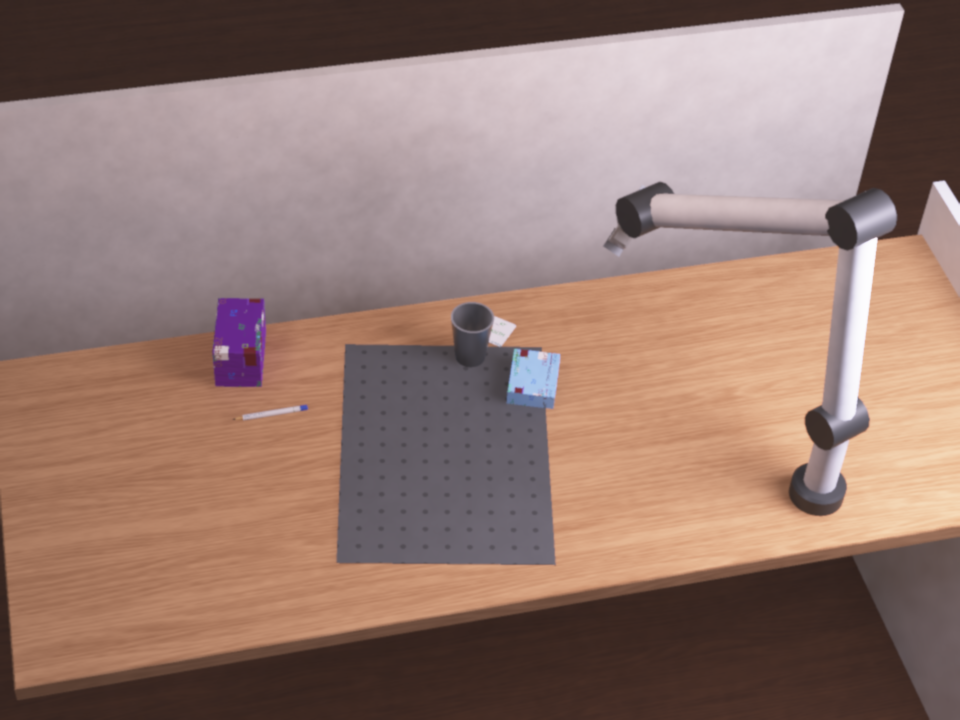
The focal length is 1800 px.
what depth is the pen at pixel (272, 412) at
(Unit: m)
2.65 meters
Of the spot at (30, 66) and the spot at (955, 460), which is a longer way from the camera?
The spot at (30, 66)
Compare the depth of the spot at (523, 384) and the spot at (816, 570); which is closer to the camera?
The spot at (523, 384)
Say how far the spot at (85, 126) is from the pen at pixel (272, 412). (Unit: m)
0.54 meters
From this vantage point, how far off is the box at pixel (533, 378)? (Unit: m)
2.69 meters
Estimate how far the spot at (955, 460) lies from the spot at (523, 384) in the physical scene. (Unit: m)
0.65 meters
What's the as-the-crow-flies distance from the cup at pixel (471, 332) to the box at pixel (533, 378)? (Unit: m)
0.12 meters
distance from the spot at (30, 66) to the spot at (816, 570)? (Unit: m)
2.29 meters
